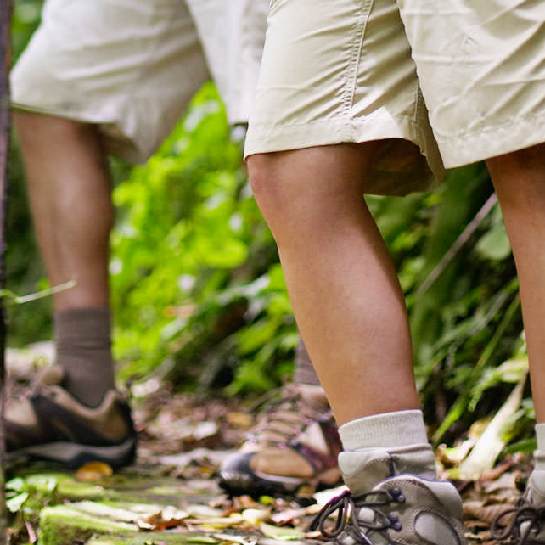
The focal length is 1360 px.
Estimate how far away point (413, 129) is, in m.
1.520
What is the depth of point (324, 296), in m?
1.491
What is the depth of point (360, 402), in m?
1.470
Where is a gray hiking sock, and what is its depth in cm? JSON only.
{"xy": [386, 441], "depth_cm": 145.9}
